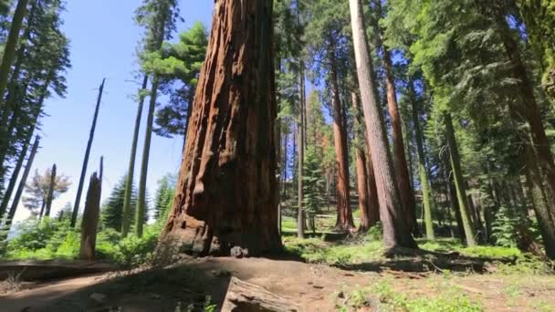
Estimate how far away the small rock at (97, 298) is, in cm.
281.6
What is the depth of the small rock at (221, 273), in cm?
352.0
